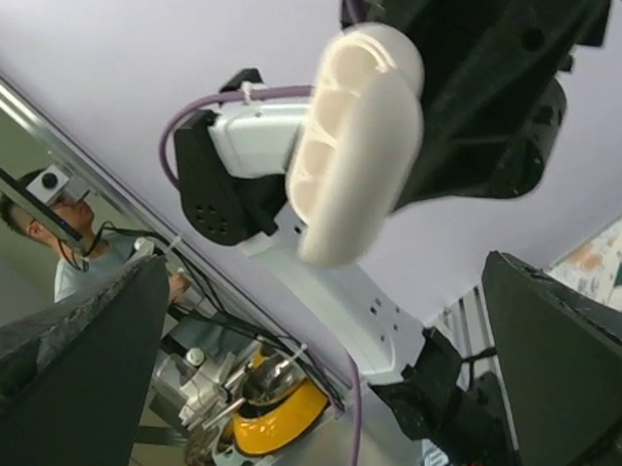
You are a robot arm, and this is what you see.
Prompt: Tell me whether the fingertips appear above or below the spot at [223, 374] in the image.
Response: above

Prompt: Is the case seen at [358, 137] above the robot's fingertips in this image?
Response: yes

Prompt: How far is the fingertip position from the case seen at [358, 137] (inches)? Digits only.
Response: 1.3

